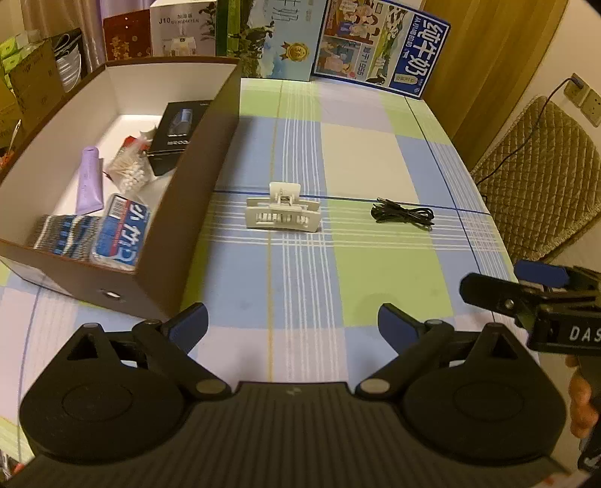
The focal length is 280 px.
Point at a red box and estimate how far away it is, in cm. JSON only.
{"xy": [127, 36], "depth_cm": 37.9}
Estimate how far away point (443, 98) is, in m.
0.683
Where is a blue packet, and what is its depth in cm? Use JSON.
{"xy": [122, 236], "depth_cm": 24.5}
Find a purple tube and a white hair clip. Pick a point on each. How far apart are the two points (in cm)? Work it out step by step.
Purple tube: at (89, 180), depth: about 30.3 cm
White hair clip: at (282, 211), depth: about 30.0 cm
Gap in the image plane: about 27.1 cm
Depth gap = 30.3 - 30.0 = 0.3 cm
Straight-line distance = sqrt(gap in the image plane^2 + depth gap^2) = sqrt(27.1^2 + 0.3^2) = 27.1 cm
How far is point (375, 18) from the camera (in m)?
0.427
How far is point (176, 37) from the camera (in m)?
0.407
